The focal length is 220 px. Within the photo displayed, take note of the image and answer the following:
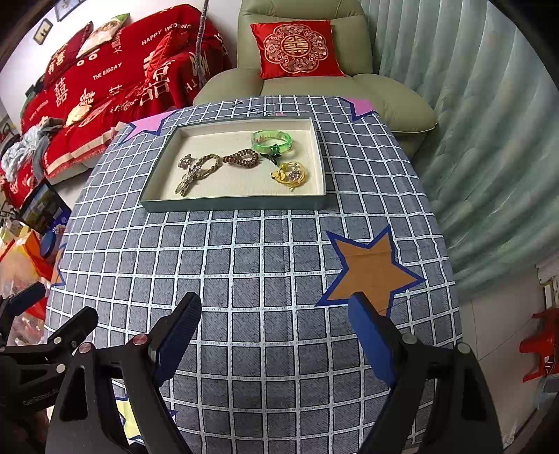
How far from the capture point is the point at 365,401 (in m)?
0.19

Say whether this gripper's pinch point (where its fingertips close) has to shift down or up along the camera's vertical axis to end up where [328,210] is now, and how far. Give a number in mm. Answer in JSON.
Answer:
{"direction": "up", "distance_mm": 78}

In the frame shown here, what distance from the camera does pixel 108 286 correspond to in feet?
0.86

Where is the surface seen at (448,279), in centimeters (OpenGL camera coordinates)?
(26.5, -6.2, -24.3)

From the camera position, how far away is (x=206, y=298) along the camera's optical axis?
0.838 ft

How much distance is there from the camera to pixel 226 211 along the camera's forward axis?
31.5 cm

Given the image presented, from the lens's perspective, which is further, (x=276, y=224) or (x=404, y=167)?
(x=404, y=167)

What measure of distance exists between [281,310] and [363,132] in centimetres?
40.6

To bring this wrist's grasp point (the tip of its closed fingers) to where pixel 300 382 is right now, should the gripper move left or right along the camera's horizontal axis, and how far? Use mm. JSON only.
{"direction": "right", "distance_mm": 29}

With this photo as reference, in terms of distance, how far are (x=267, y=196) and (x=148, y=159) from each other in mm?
316

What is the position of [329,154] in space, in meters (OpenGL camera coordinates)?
(0.103, 0.156, -0.367)

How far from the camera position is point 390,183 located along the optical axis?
0.34 m

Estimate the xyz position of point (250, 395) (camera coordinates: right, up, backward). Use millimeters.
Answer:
(-27, -181, -199)

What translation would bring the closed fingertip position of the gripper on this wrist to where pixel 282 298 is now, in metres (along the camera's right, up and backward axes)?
(0.009, -0.036, -0.124)

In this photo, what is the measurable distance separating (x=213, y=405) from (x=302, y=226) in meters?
0.27

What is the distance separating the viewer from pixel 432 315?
22.7 cm

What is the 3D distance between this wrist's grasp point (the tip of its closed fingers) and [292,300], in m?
0.13

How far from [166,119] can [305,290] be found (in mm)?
566

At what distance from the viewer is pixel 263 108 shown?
45.2 cm

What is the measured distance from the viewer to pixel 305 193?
0.32 metres

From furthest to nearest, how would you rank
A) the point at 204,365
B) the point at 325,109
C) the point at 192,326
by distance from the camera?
the point at 325,109 → the point at 204,365 → the point at 192,326

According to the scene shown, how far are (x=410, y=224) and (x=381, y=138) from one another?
218mm

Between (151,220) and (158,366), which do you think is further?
(151,220)

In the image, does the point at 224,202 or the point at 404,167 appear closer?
the point at 224,202

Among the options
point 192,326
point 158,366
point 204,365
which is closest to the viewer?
point 158,366

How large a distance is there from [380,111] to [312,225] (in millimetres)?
654

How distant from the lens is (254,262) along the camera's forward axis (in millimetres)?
276
